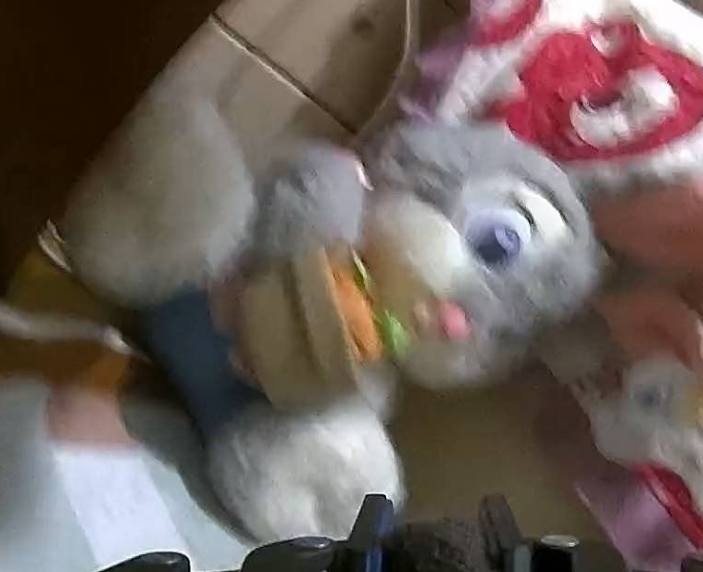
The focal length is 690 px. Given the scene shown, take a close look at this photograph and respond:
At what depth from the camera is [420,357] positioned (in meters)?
0.48

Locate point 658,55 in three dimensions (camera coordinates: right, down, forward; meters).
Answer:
(0.317, -0.253, 0.652)

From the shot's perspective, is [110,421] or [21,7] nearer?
[21,7]

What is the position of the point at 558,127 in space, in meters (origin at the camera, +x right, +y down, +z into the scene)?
(0.200, -0.159, 0.644)

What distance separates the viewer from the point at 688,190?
0.45 m

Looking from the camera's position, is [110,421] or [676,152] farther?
[676,152]

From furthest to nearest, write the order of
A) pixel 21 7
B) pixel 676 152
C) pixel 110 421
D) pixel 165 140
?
pixel 676 152
pixel 110 421
pixel 165 140
pixel 21 7

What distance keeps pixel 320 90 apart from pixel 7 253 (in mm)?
395

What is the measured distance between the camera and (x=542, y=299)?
0.47m

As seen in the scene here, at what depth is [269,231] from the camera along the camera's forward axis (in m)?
0.41

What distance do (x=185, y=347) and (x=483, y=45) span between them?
1.251ft

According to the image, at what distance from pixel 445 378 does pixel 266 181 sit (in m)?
0.20

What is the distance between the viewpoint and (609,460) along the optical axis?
0.50m

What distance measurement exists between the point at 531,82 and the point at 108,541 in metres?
0.56

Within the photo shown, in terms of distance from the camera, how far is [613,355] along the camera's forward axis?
0.52m

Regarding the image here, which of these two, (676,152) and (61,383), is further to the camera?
(676,152)

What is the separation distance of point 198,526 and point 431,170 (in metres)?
0.28

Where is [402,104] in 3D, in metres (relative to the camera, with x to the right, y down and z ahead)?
(0.043, -0.161, 0.594)

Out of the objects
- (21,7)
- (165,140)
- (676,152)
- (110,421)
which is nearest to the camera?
(21,7)

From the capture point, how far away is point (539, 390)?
21.91 inches

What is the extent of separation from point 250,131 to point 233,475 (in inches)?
12.53

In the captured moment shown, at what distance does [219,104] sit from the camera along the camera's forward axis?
57.4 cm

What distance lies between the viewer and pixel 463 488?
1.849ft
